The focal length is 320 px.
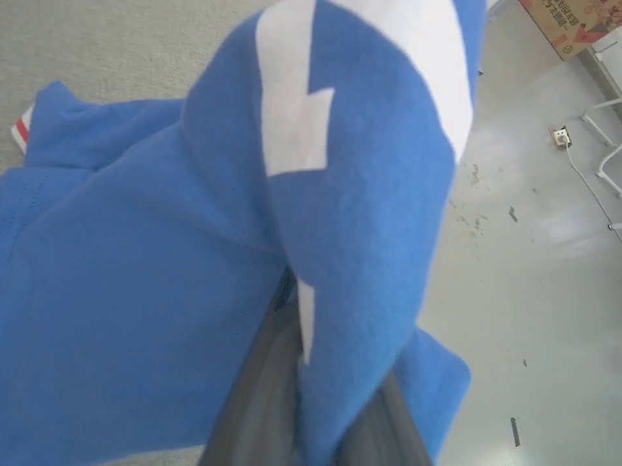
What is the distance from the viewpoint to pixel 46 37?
0.186m

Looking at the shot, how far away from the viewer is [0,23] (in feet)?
0.569

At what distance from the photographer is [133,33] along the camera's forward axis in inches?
8.59

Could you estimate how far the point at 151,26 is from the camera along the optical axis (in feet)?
0.750

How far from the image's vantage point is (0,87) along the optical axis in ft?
0.540

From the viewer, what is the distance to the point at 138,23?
0.223 meters

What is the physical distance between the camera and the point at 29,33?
18.1 cm

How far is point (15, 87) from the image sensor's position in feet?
0.553

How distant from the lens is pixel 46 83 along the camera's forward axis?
0.583ft
